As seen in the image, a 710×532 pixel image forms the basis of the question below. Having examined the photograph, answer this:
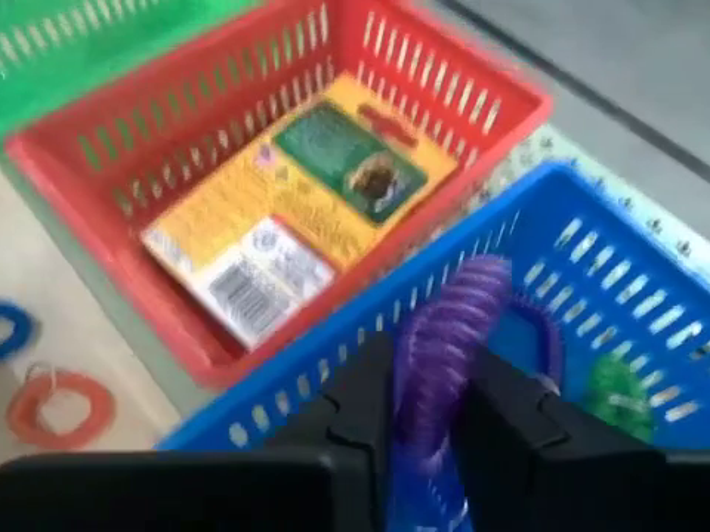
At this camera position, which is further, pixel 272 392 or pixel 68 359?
pixel 68 359

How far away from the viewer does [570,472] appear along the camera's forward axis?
51 millimetres

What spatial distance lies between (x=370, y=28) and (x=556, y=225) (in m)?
0.117

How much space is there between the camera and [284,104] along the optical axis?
0.720 feet

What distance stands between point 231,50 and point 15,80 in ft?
0.419

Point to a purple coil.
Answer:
[447,348]

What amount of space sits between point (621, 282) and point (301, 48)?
160mm

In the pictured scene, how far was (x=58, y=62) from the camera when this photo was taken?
0.246 metres

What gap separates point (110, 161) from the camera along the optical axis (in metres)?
0.180

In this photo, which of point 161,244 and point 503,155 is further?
point 161,244

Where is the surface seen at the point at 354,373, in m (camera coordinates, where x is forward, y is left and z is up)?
(0.081, 0.000, -0.018)

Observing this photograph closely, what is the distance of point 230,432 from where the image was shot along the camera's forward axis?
0.387ft

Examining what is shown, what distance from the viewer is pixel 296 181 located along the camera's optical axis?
199 millimetres

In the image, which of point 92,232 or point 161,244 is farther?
point 161,244

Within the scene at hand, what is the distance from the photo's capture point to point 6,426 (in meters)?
0.294

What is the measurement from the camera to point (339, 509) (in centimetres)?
3.9

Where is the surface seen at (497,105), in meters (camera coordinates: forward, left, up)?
(0.179, -0.055, 0.061)

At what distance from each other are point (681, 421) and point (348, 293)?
12.2 cm
